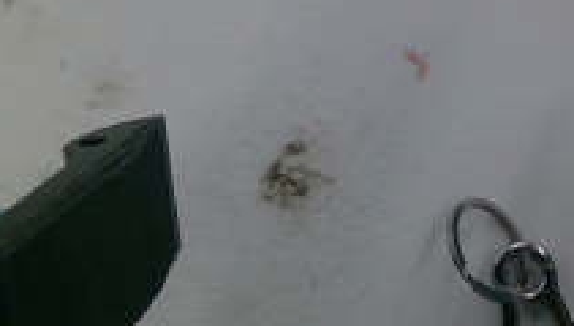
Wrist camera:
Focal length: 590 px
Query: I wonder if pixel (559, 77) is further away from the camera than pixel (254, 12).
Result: No.
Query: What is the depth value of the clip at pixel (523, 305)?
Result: Approximately 16.8 centimetres.
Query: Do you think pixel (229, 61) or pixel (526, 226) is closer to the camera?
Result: Pixel (526, 226).
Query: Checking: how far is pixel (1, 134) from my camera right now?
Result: Approximately 21.7 centimetres.
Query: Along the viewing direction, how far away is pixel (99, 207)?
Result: Approximately 7.9 centimetres.
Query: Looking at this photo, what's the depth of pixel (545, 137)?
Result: Approximately 17.6 centimetres.
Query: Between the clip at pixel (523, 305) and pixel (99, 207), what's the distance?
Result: Approximately 13.3 centimetres.
